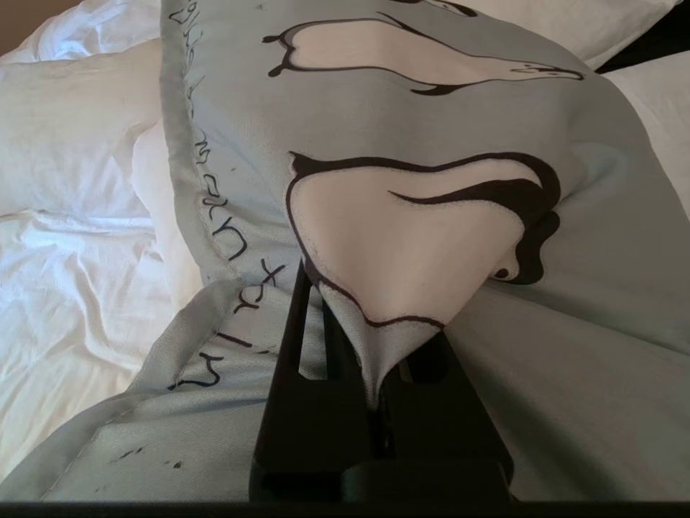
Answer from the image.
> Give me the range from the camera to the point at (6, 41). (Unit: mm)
It's roughly 2176mm from the lens.
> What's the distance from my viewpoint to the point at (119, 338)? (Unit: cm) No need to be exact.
It's about 68cm away.
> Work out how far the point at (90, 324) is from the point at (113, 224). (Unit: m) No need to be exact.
The distance is about 0.22m.
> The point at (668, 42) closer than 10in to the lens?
No
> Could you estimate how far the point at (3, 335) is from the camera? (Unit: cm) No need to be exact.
Roughly 76cm.
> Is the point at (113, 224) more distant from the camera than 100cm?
No
